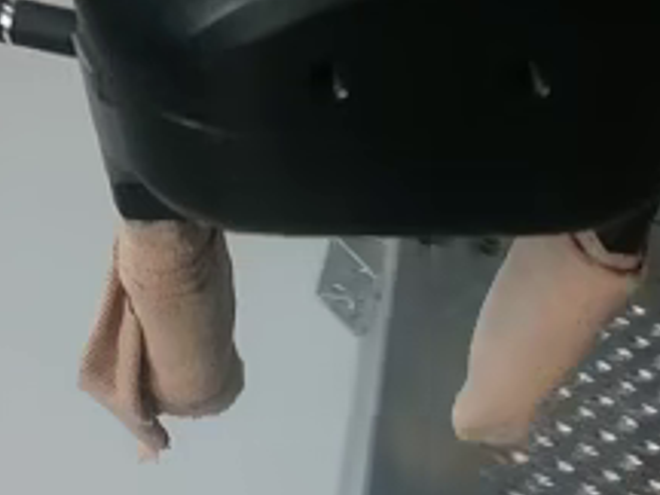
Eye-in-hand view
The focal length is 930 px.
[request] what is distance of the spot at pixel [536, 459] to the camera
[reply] Roughly 0.397 meters.
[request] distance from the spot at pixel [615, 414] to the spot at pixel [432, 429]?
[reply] Roughly 0.088 meters.
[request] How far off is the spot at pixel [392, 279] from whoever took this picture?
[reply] Roughly 0.456 meters.
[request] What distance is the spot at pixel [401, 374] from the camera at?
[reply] Roughly 0.416 meters.
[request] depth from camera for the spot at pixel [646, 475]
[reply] Roughly 0.401 meters.
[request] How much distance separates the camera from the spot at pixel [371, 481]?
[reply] Roughly 0.378 meters.
